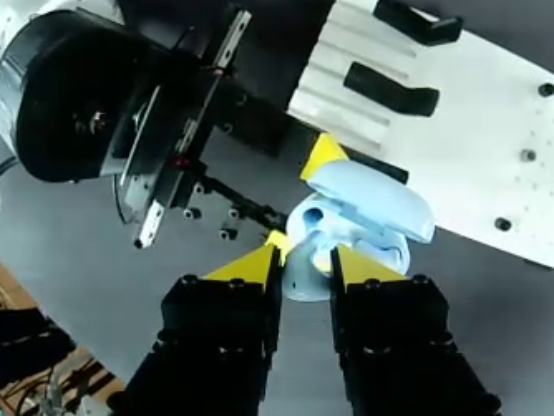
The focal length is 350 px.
> Range to pixel (105, 335)? (Unit: centimeters) A rough figure will do.
36 centimeters
> Between pixel (100, 4) and pixel (55, 156), what's the distance? (Unit: centimeters) A rough figure will do.
12 centimeters
> From the camera's viewpoint, is pixel (173, 126) closer in than pixel (55, 156)?
no
> Tell me if pixel (480, 83) is farther away than pixel (301, 357).
no
> Straight-line distance, pixel (301, 357) to pixel (548, 358)? (Unit: centimeters) A rough figure will do.
25 centimeters
> Say how far pixel (105, 335) is from pixel (173, 126). (Unit: centimeters) A rough figure will do.
33 centimeters
> How far back from the lens is pixel (548, 358)? (Unit: centimeters) A rough figure will do.
26 centimeters
